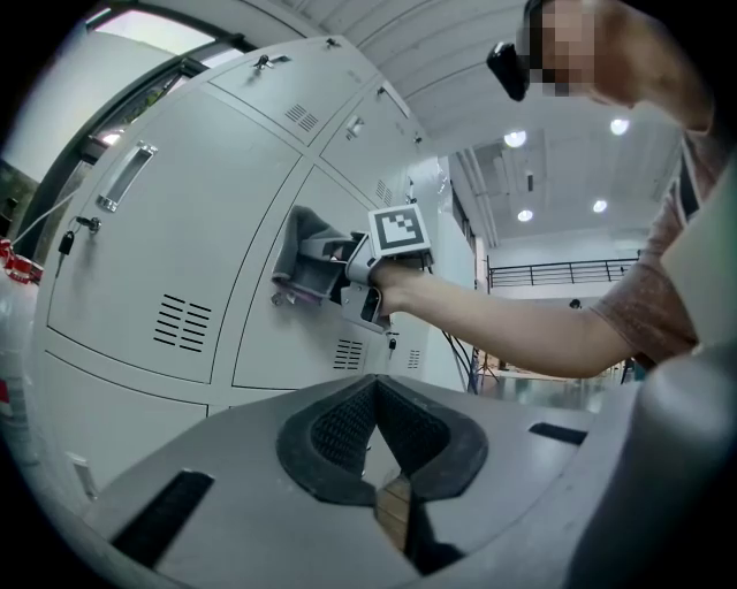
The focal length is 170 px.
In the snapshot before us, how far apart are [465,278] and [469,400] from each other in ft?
3.17

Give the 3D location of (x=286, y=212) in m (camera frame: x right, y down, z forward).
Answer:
(-0.143, -0.138, 0.261)

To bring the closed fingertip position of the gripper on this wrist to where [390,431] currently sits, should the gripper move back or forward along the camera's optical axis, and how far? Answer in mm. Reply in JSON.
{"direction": "back", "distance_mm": 25}

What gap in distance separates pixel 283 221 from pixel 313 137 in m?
0.22

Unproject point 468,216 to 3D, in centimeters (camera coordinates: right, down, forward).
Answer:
(324.4, -255.9, 507.9)

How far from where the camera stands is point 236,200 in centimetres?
20.1

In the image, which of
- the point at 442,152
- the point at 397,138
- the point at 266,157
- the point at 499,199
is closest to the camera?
the point at 266,157

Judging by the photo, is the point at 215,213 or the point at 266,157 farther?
the point at 266,157

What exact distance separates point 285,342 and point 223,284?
0.13 meters

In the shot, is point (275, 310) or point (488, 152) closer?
point (275, 310)

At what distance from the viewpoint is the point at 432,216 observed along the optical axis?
2.385 feet

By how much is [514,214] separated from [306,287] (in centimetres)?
674.3

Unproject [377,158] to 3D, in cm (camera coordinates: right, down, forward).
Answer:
(2.0, -41.1, 44.9)

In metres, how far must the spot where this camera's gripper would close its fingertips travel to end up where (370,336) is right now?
0.30

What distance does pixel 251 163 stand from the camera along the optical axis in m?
0.21

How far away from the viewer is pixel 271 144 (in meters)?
0.23

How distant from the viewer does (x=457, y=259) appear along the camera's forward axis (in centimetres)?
80.7

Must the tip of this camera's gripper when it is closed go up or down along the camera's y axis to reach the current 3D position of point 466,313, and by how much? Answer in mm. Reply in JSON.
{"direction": "up", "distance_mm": 28}

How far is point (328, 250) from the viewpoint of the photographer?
22.7cm

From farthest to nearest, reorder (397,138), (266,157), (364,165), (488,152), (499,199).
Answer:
(499,199) → (488,152) → (397,138) → (364,165) → (266,157)

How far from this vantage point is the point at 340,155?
1.137 feet

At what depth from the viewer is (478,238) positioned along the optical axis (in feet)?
18.94

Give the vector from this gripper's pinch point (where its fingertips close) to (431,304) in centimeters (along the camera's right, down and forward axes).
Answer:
(6.7, -4.0, 9.8)

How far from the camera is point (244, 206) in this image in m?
0.21

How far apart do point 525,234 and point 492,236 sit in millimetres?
1260

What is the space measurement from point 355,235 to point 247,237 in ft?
0.54
